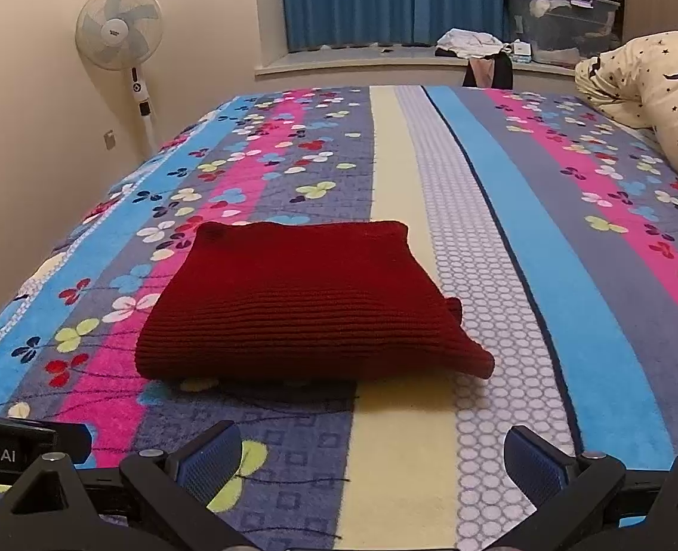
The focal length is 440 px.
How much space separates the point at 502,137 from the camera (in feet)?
3.564

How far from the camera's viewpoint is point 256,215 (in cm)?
76.8

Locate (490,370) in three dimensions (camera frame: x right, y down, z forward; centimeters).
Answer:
(13.4, 8.2, 37.3)

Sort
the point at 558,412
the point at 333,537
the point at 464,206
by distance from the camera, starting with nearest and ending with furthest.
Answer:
the point at 333,537 → the point at 558,412 → the point at 464,206

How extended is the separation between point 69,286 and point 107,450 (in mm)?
360

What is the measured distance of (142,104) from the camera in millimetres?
1989

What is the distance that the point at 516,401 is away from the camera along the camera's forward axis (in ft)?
1.275

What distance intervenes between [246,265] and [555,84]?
217.0cm

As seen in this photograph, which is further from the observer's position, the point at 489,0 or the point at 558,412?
the point at 489,0

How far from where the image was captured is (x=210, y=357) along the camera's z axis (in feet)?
1.328

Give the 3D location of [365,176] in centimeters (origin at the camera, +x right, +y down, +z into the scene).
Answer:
(5.1, -19.8, 87.6)

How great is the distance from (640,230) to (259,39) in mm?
1993

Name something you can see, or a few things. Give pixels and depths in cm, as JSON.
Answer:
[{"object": "standing fan", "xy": [121, 37], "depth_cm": 167.5}]

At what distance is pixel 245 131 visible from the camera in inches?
48.70

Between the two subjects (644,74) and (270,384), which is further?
(644,74)

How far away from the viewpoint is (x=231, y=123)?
1327 millimetres

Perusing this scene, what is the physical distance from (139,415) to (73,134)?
73.74 inches

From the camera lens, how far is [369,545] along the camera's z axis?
0.960 feet
